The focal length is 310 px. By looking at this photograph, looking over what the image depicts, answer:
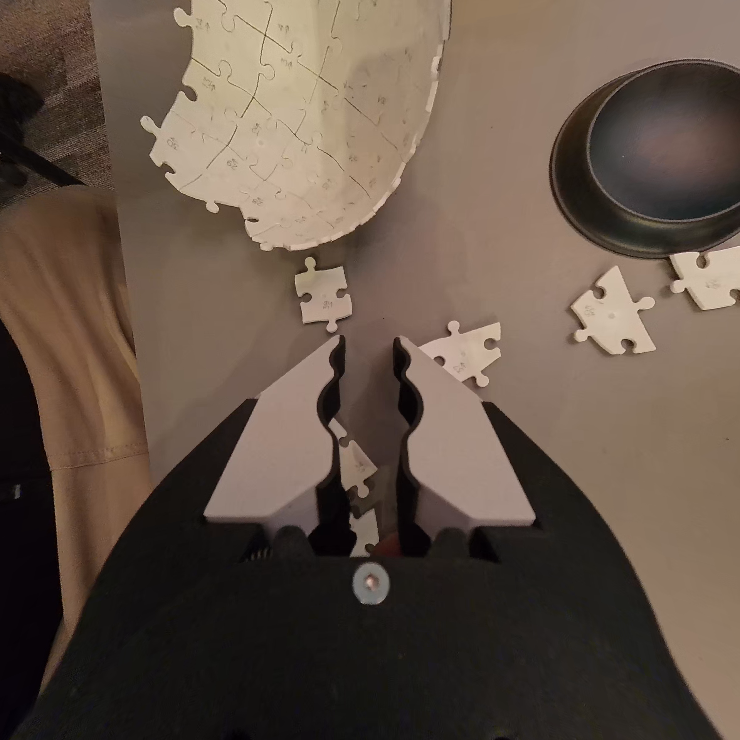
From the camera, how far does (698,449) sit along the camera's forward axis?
132 millimetres

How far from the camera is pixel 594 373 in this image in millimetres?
141

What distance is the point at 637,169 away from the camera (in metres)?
0.13

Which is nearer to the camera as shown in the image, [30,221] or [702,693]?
[702,693]

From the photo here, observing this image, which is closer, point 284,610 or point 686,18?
point 284,610

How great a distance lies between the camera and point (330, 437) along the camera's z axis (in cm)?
8.1

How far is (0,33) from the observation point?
118.9cm

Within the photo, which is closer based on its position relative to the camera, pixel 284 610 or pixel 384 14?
pixel 284 610

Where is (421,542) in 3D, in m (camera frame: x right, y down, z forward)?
(0.024, 0.079, 0.142)

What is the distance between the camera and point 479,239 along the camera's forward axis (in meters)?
0.15

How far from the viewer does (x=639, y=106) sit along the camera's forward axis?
134 mm

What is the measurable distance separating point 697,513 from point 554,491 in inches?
4.68

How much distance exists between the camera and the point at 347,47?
125mm

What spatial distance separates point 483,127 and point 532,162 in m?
0.03

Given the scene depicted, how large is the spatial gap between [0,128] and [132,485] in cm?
172.6

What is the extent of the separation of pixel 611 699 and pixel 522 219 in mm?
167

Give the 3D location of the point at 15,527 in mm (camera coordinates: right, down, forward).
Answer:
(-194, 86, 170)
